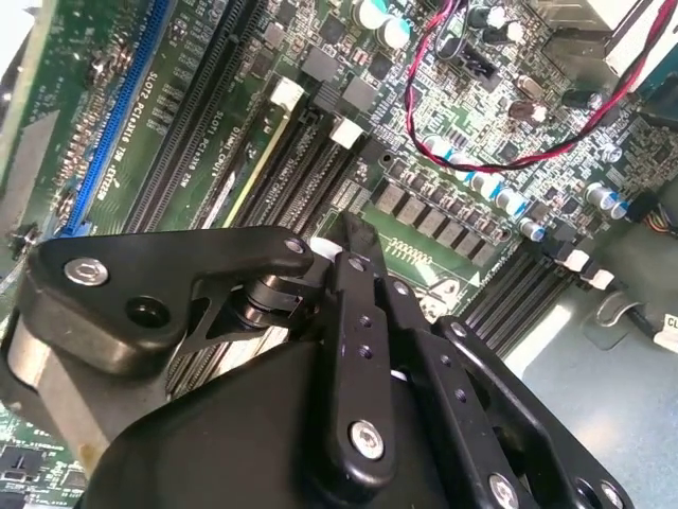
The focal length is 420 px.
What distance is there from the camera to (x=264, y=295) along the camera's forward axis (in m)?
0.102

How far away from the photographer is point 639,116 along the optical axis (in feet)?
0.534

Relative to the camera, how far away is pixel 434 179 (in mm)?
157

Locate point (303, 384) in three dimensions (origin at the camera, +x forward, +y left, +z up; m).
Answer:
(0.077, 0.006, -0.024)

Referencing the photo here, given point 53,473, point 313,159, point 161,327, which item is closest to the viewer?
point 161,327

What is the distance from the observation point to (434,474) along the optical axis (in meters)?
0.070

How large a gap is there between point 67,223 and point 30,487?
0.145 metres

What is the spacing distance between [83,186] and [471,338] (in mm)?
118

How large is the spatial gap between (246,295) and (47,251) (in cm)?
4.4

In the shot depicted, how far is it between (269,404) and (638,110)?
0.580ft

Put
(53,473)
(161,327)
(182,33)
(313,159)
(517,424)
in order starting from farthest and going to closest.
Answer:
1. (53,473)
2. (313,159)
3. (182,33)
4. (517,424)
5. (161,327)

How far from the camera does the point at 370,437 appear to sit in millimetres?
63

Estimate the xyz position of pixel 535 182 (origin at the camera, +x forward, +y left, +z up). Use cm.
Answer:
(16.7, -7.9, 2.8)

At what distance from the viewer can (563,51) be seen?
0.135 meters

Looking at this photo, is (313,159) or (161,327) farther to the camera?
(313,159)

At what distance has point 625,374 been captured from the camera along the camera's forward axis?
0.176 meters

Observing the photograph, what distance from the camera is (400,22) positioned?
0.120 meters

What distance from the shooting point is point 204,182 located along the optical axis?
13.9 centimetres

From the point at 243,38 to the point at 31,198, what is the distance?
0.066 m

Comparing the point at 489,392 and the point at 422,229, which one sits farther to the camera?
the point at 422,229

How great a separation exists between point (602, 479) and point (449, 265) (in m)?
0.104

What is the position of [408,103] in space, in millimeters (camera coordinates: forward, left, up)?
(121, -20, 44)
